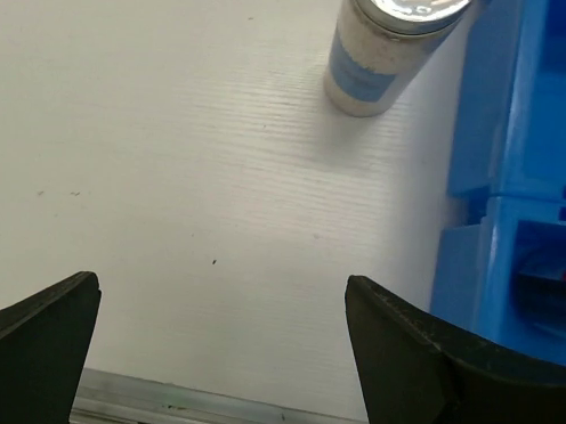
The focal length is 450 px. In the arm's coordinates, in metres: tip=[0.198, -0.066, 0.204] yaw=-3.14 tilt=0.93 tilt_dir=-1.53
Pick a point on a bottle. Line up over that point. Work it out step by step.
Bottle: pixel (402, 5)
Going straight down, the gripper lands at: (244, 268)
Offset right in the image ≈ 0.074 m
Offset up in the image ≈ 0.119 m
Image right, in the arm's axes = (cos(yaw), sin(yaw)) = (cos(-3.14), sin(-3.14)) = (-1.000, -0.002)
Image up, in the arm's axes = (-sin(yaw), cos(yaw)) = (0.002, -1.000)
Move = offset right × image right + offset up × image up = 0.074 × (-1.000, -0.002) + 0.119 × (0.002, -1.000) = (-0.074, -0.119) m
Goal = tip + move = (0.198, -0.066) + (-0.074, -0.119) = (0.124, -0.185) m
Distance to move = √((-0.074)² + (-0.119)²) = 0.140 m
Lined up before the move (within 0.02 m)? 0.140 ≥ 0.02, so no
